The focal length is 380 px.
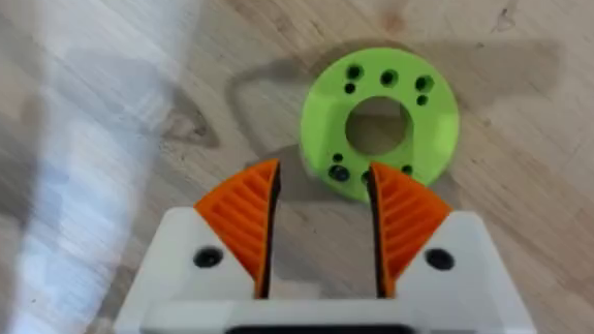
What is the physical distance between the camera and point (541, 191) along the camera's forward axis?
0.758 ft

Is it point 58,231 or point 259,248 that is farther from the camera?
point 58,231

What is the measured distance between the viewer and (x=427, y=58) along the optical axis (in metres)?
0.22

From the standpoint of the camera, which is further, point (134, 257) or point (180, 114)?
point (134, 257)

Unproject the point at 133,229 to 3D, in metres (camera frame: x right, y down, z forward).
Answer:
(-0.110, 0.042, 0.263)

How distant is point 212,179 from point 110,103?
7.9cm

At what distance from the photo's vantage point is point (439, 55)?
21.7cm

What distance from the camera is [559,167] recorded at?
8.91 inches

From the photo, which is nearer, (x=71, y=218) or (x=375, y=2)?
(x=375, y=2)

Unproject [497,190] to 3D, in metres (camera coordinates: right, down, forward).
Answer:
(0.126, 0.015, 0.233)

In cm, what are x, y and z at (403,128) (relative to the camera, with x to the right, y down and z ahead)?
(6.5, -2.3, 22.8)

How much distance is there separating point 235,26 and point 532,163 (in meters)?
0.20

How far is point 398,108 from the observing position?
8.88 inches

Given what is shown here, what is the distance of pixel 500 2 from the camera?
0.678 ft

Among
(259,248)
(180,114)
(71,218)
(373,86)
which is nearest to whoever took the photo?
(259,248)

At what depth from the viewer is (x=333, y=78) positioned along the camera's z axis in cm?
21.4

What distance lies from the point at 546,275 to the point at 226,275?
0.729ft

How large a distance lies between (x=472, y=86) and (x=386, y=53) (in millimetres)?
58

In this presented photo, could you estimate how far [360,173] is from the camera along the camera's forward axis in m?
0.22

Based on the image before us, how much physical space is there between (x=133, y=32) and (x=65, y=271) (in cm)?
17.4

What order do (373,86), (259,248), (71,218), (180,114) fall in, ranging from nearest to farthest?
(259,248)
(373,86)
(180,114)
(71,218)

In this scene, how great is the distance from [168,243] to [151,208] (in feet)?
0.39

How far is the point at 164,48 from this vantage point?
0.23 meters
